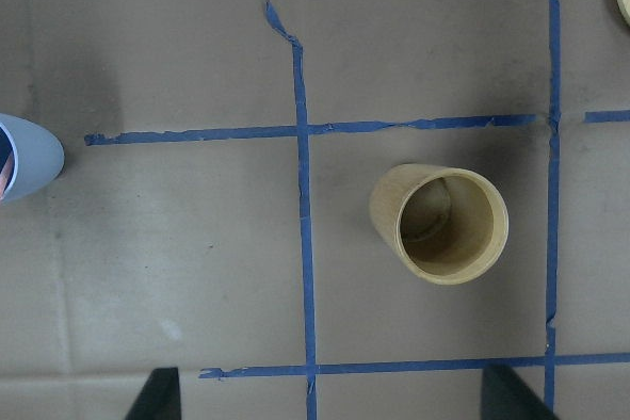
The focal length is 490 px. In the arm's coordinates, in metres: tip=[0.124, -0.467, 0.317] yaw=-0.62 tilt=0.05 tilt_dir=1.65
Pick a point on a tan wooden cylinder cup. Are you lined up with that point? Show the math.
Tan wooden cylinder cup: pixel (440, 224)
Spot straight below the gripper: (314, 239)
Gap right in the picture ~ 0.118 m
Gap up in the picture ~ 0.013 m
Picture right, in the arm's axes = (cos(yaw), sin(yaw)) = (cos(-0.62), sin(-0.62)) = (0.814, -0.581)
Picture up, in the arm's axes = (-sin(yaw), cos(yaw)) = (0.581, 0.814)
Move = gap right * picture right + gap up * picture up = 0.118 * (0.814, -0.581) + 0.013 * (0.581, 0.814) = (0.104, -0.058) m
Goal = tip + move = (0.124, -0.467) + (0.104, -0.058) = (0.228, -0.525) m
Length of the move = sqrt(0.104**2 + (-0.058)**2) = 0.119 m
Lined up (within 0.02 m)? 0.119 >= 0.02, so no
